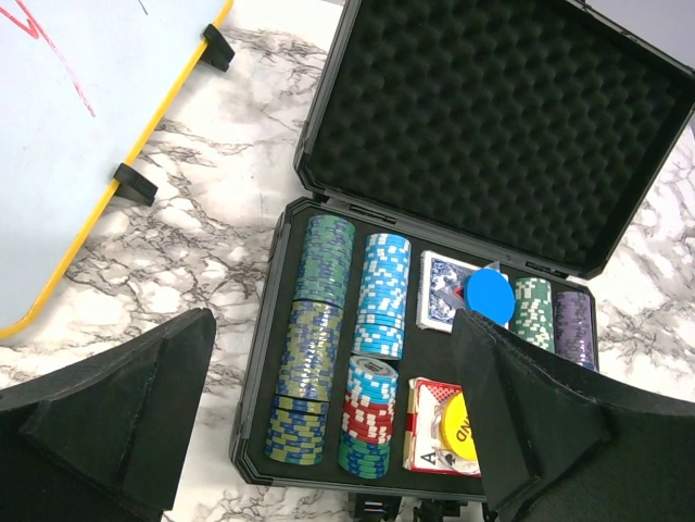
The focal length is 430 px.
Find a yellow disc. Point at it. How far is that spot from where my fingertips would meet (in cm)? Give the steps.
Where the fingertips would meet: at (331, 320), depth ≈ 14.9 cm
Yellow disc: at (457, 435), depth ≈ 31.0 cm
Forward = object depth - fingertip depth = 31.0 - 14.9 = 16.1 cm
Right of the fingertips ≈ 8.5 cm
Down from the fingertips ≈ 10.5 cm
Total distance = √(forward² + right² + down²) = √(16.1² + 8.5² + 10.5²) = 21.0 cm
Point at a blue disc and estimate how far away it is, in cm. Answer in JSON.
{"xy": [489, 293], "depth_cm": 35.8}
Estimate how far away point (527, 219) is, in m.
0.420
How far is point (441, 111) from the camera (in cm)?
36.3
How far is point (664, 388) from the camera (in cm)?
52.4
